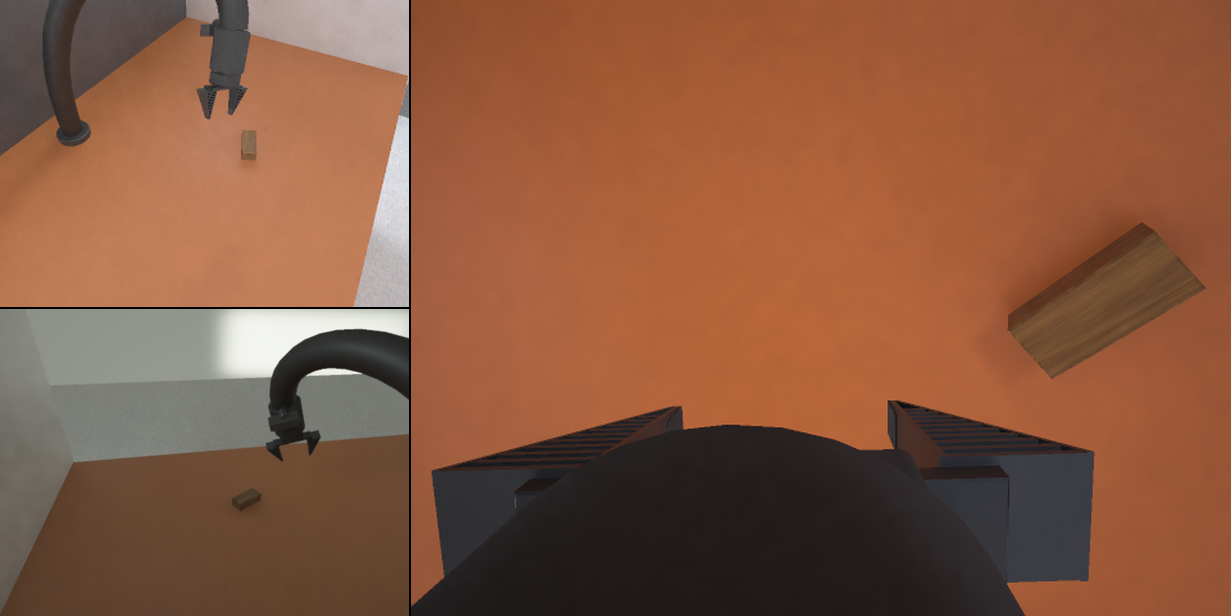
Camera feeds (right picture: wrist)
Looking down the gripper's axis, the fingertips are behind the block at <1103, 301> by 3.8 inches.
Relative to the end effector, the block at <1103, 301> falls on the right.
